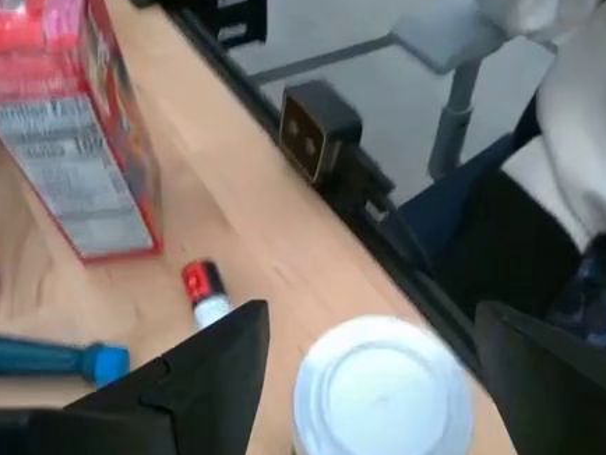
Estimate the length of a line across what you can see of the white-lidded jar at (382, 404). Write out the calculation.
True size ≈ 4.4 cm
Opposite edges: (293, 404), (472, 404)
Size in pixels = 472 - 293 = 179 px
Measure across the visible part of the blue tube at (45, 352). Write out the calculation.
True size ≈ 1.5 cm
Opposite edges: (44, 375), (47, 340)
Size in pixels = √((47 - 44)² + (375 - 340)²) = 35 px
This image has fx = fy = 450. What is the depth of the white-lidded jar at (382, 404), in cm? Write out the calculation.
Distance = focal length × true size / size in pixels = 450 × 4.4 / 179 = 11.1 cm
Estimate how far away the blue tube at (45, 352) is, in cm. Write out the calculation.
Distance = focal length × true size / size in pixels = 450 × 1.5 / 35 = 19.3 cm
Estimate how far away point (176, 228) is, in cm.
26.1
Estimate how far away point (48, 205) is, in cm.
19.9
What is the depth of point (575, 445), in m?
0.07
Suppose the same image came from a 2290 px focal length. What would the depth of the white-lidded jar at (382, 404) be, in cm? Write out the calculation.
Distance = focal length × true size / size in pixels = 2290 × 4.4 / 179 = 56.3 cm
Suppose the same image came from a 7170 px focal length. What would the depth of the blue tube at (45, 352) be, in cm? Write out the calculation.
Distance = focal length × true size / size in pixels = 7170 × 1.5 / 35 = 307.3 cm
